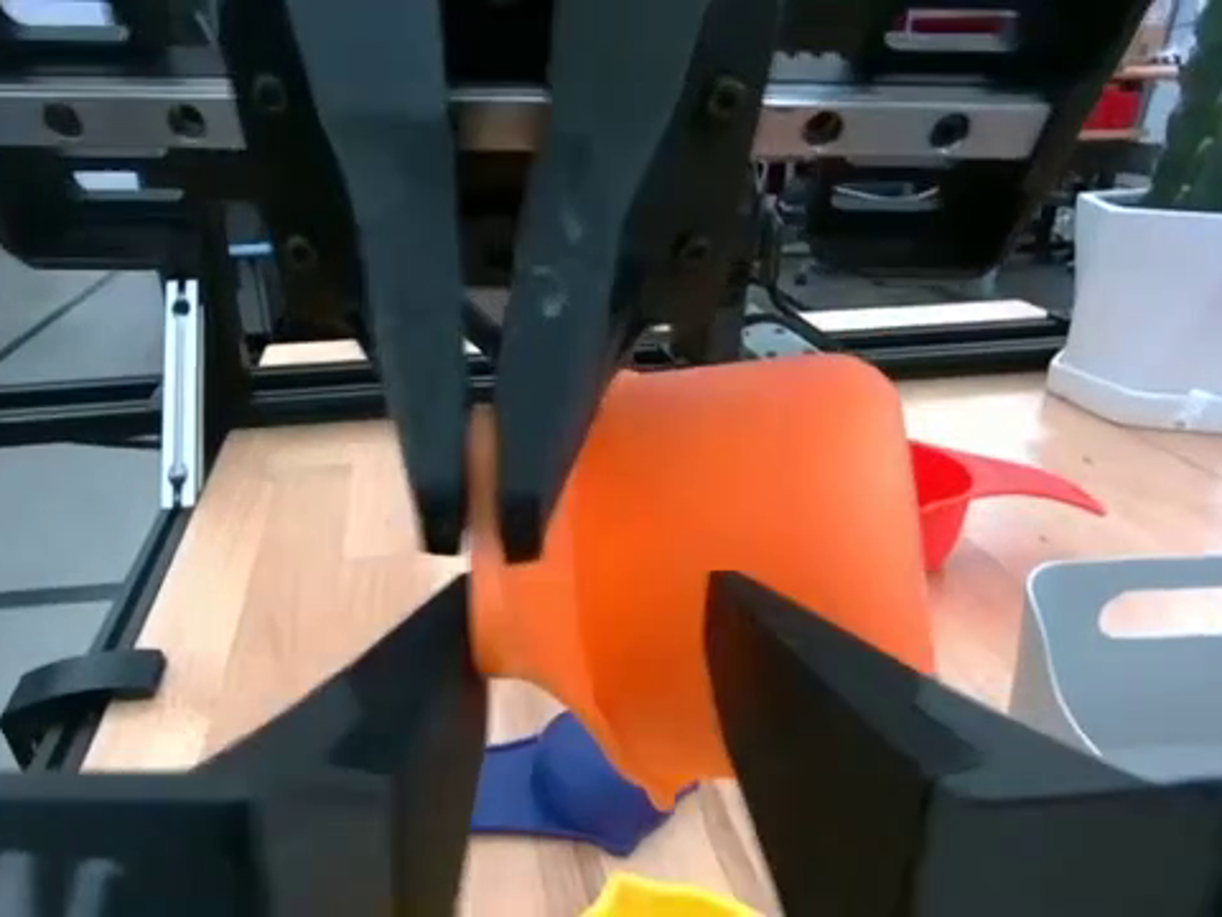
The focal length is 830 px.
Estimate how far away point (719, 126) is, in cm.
11.3
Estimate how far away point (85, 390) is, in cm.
60.4
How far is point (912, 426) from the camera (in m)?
0.550
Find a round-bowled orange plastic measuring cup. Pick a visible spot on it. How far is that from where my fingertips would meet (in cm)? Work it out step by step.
Where the fingertips would meet: at (596, 604), depth ≈ 10.9 cm
Round-bowled orange plastic measuring cup: at (742, 475), depth ≈ 10.9 cm
Ahead = object depth - fingertip depth = 10.9 - 10.9 = 0.0 cm
Right of the fingertips ≈ 1.9 cm
Down from the fingertips ≈ -1.7 cm
Total distance = sqrt(ahead^2 + right^2 + down^2) = sqrt(0.0^2 + 1.9^2 + (-1.7)^2) = 2.5 cm
